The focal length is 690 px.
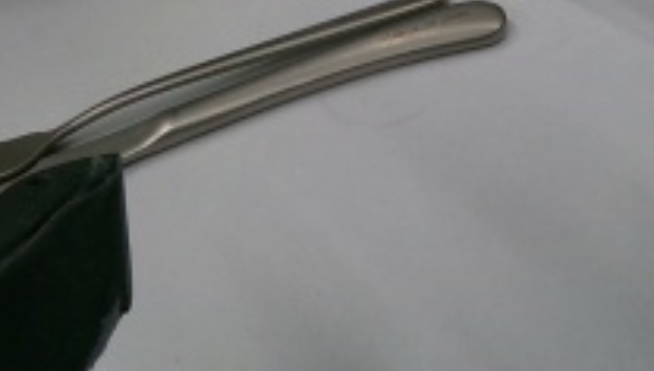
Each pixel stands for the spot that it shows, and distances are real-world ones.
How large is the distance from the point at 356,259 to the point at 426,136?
4.1 cm

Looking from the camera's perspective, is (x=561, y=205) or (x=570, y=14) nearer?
(x=561, y=205)

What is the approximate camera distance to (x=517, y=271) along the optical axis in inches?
6.22

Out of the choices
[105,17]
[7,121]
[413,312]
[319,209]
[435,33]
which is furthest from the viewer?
[105,17]

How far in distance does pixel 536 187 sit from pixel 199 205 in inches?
3.56

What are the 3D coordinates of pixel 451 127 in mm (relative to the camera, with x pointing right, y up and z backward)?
(35, 16, -188)

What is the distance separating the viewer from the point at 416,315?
15.8cm

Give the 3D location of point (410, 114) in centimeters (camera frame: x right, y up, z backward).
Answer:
(2.4, 2.0, -19.4)

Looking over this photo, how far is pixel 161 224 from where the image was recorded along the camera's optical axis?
19.1cm

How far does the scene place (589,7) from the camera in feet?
0.662

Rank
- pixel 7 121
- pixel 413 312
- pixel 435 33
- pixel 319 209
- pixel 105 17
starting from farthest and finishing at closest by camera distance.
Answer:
pixel 105 17
pixel 7 121
pixel 435 33
pixel 319 209
pixel 413 312

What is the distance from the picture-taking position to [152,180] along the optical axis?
0.661ft

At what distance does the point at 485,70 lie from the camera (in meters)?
0.196

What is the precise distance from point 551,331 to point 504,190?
1.52 inches

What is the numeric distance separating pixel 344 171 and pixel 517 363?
0.225ft

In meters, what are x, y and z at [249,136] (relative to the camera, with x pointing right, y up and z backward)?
(-0.022, 0.015, -0.203)

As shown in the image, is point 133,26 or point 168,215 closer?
point 168,215

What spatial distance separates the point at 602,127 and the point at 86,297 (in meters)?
0.141

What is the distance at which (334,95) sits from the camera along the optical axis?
0.205 meters

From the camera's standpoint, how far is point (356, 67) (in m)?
0.204

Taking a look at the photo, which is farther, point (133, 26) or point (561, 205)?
point (133, 26)

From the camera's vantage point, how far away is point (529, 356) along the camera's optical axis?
0.146m

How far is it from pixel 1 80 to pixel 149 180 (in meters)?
0.084
